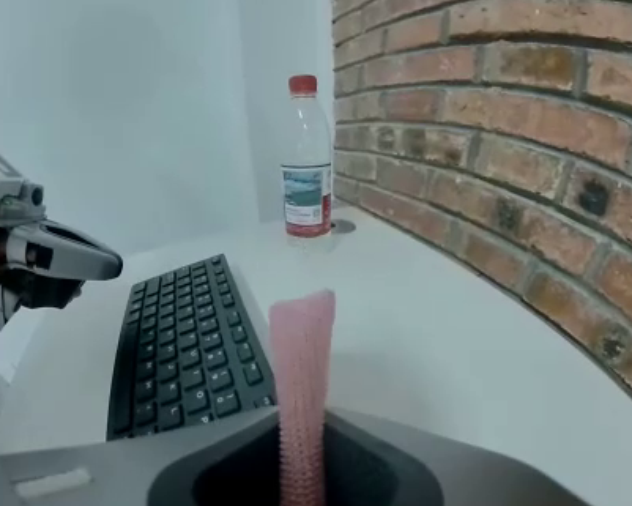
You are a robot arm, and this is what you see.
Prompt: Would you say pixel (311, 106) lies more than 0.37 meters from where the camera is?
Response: No

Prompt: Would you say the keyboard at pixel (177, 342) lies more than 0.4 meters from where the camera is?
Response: No

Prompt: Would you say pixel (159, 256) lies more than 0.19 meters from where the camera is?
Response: Yes

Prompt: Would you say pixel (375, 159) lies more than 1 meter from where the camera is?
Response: No

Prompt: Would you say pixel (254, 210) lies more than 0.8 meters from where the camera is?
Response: No

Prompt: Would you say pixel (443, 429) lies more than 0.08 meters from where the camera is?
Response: Yes

